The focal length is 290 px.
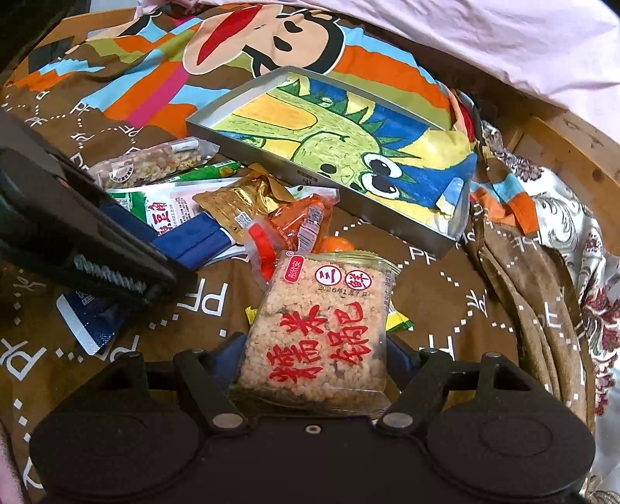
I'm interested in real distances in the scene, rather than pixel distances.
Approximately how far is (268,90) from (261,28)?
0.172m

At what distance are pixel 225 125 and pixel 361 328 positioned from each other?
0.355 m

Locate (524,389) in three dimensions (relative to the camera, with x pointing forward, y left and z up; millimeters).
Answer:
(63, -62, -36)

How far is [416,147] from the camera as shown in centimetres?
40.9

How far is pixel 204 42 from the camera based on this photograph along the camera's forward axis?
40.3cm

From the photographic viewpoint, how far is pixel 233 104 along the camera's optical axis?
1.220ft

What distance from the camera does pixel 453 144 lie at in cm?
39.6

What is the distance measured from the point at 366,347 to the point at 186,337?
0.112 metres

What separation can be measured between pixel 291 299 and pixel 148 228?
0.115 metres

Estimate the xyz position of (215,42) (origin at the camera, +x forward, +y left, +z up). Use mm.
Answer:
(405, 188, 430)

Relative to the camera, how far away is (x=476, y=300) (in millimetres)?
224

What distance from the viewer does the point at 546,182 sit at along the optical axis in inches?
13.12

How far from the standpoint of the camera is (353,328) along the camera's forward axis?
0.432ft

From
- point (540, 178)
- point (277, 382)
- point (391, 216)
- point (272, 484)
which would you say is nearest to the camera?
point (272, 484)

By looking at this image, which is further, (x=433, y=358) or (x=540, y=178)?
(x=540, y=178)

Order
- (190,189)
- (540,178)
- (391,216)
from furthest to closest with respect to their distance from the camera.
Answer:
(540,178), (391,216), (190,189)

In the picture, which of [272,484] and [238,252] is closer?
[272,484]

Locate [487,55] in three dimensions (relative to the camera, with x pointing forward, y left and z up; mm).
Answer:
(429, -391, 478)

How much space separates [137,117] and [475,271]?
0.472m

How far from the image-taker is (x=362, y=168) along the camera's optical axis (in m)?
0.352

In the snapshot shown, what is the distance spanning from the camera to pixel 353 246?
24.3cm

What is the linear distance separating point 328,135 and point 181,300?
310 millimetres

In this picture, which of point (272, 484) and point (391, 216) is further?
point (391, 216)
